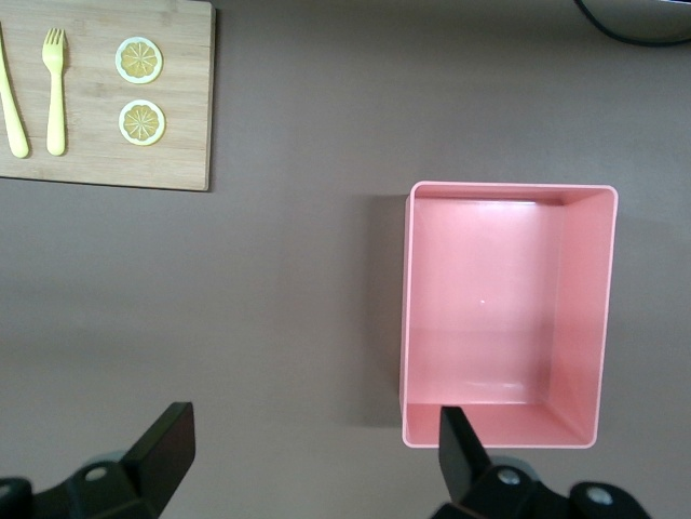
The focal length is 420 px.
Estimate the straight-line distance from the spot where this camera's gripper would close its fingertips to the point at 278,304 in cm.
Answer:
44.0

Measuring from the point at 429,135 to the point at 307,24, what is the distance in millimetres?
220

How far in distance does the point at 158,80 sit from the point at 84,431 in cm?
51.1

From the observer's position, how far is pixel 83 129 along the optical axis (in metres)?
0.548

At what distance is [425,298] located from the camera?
59.7cm

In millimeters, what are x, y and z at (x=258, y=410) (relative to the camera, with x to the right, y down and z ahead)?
(-132, 218, 611)

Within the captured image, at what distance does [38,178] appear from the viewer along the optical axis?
554mm

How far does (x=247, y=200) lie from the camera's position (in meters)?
0.577

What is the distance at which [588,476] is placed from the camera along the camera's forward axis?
630mm

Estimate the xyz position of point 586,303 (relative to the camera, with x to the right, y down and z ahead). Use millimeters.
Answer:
(309, 54, 538)

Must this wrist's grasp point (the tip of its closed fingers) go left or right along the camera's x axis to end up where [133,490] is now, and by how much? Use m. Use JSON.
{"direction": "left", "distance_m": 0.044}

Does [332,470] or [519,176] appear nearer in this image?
[519,176]

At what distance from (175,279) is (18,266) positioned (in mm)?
218

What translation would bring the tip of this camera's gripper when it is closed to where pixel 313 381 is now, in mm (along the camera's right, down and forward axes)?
(-40, 115, 444)

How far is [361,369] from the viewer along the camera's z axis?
0.608m

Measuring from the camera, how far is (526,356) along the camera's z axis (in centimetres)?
60.9

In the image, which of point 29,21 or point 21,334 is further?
point 21,334

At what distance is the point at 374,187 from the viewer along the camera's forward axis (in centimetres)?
57.9

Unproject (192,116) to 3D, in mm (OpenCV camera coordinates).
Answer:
(-206, -192, 551)

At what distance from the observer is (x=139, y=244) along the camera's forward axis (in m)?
0.580

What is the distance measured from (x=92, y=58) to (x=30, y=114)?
10.9 cm

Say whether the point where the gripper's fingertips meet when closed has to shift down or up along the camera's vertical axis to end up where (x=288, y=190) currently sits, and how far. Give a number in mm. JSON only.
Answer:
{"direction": "up", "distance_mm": 157}

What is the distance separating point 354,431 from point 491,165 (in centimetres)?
43.1

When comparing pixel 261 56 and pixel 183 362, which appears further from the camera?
pixel 183 362

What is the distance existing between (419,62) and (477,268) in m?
0.294
